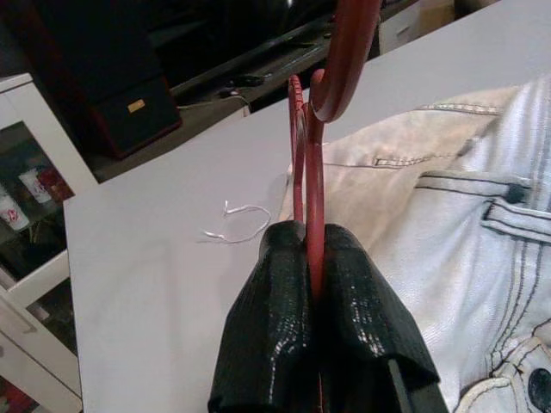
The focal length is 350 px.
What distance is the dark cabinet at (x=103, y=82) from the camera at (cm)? 85.6 centimeters
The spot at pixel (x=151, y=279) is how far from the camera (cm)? 32.8 centimeters
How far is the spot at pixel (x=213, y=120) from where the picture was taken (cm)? 106.0 centimeters
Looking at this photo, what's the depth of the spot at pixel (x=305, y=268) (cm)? 7.2 centimeters
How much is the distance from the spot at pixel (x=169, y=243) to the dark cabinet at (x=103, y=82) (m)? 0.675 meters
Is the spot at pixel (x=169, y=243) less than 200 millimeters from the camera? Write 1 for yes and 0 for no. 0
